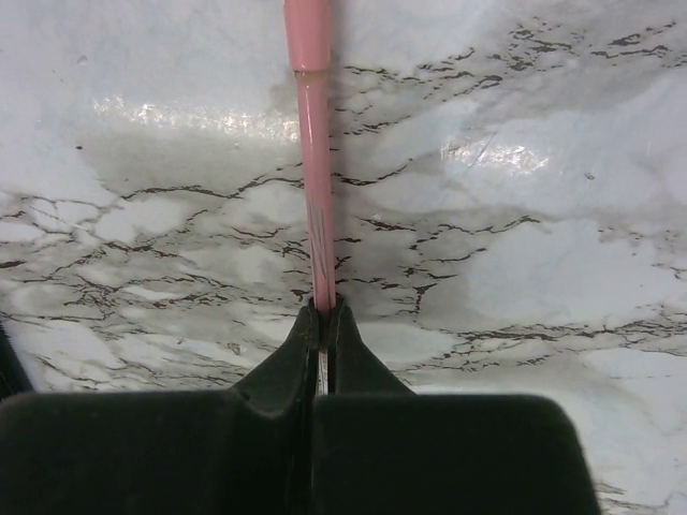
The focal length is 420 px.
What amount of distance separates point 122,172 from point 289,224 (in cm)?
5.1

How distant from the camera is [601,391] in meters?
0.165

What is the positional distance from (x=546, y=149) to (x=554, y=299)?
0.054 m

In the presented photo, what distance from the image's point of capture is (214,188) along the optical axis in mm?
123

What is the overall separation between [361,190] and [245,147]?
0.111 feet

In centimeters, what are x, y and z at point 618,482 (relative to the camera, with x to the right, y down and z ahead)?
(13.6, 11.1, 20.7)

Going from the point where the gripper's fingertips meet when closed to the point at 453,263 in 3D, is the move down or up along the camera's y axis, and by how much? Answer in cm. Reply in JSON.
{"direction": "up", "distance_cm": 1.8}

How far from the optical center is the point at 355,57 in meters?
0.098

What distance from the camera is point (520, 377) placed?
164 mm

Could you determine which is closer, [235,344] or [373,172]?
[373,172]

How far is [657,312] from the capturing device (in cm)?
13.8

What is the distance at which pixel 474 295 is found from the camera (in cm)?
14.0

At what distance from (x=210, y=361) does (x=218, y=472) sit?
0.148 meters

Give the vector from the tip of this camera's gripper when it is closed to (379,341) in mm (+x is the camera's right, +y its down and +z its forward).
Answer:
(18, 11, 9)

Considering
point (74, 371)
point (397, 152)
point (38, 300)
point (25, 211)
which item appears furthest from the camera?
point (74, 371)

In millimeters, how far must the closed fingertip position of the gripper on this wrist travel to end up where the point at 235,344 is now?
44

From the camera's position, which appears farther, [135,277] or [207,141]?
[135,277]

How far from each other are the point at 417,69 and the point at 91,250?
12.0 cm

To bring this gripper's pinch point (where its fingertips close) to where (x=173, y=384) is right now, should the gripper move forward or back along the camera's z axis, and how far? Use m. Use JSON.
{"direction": "forward", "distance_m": 0.039}

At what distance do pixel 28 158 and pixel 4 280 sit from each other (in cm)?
6.0

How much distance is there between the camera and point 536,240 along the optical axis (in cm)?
12.5

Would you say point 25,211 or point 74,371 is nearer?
point 25,211

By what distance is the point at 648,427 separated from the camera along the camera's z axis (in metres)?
0.177

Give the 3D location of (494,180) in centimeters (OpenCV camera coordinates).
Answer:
(4.0, -2.1, 11.4)

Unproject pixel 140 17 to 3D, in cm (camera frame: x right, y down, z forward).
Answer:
(-4.8, -5.6, 9.7)

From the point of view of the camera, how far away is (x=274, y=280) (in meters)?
0.144

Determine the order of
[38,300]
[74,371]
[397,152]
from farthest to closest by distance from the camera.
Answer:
1. [74,371]
2. [38,300]
3. [397,152]
